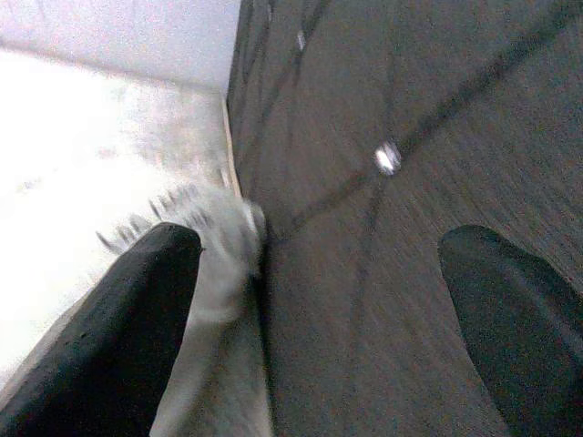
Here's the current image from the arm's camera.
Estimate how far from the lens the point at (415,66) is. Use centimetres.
22.7 cm

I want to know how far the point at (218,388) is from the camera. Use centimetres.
41.6 cm

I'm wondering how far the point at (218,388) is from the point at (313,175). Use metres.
0.261 m

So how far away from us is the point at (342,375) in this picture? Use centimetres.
28.3 cm

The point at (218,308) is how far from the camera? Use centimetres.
38.4 cm

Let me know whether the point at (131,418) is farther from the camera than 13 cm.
No

